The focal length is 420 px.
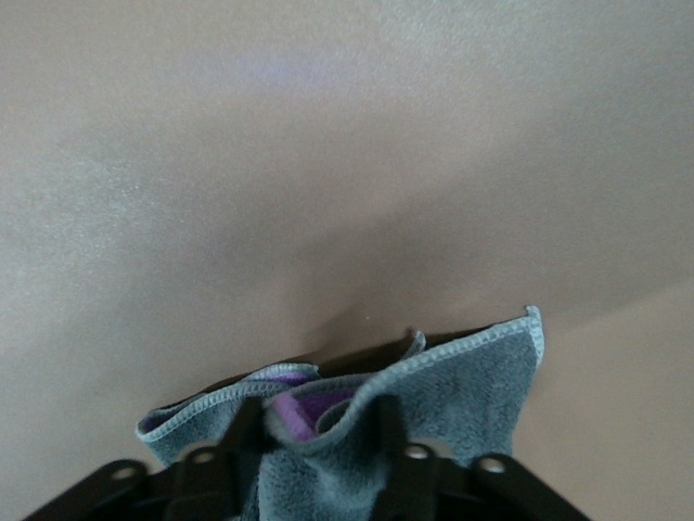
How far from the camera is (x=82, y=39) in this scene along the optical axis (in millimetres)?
137

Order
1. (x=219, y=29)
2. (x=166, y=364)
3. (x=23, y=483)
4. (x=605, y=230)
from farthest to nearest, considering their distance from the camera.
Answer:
(x=23, y=483), (x=166, y=364), (x=605, y=230), (x=219, y=29)

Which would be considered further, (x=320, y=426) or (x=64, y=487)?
(x=64, y=487)

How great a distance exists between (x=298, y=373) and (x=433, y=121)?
11.4cm

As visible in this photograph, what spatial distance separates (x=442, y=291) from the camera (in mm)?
172

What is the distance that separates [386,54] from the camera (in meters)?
0.139

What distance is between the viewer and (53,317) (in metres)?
0.175

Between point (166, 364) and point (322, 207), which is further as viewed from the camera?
point (166, 364)

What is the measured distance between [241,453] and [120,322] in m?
0.087

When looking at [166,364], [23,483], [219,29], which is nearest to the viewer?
[219,29]

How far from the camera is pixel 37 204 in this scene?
15.7 cm

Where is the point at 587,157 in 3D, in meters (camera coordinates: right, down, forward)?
(0.087, -0.038, 0.152)

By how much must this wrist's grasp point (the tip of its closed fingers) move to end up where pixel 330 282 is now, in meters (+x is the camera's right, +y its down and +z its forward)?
(0.003, -0.051, 0.006)

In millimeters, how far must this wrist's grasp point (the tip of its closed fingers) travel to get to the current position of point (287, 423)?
21

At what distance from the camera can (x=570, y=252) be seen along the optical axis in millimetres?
166

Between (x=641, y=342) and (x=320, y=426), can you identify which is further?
(x=641, y=342)

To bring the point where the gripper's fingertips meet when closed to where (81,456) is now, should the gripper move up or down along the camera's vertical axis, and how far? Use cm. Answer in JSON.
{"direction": "down", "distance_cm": 3.5}

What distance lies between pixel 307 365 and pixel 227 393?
3.6 centimetres

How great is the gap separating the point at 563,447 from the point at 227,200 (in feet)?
0.638

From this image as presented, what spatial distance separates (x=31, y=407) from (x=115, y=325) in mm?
64

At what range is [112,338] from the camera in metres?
0.179

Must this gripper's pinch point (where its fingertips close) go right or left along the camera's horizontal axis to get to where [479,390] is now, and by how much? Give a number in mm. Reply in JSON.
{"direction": "right", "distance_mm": 61}

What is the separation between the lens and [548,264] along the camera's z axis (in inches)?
6.60

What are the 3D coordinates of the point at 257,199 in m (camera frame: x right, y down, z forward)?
(-0.034, -0.024, 0.157)

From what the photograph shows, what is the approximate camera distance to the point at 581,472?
0.689ft

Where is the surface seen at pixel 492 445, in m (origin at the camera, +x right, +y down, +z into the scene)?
(0.057, 0.072, 0.165)

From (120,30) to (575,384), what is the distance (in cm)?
22.7
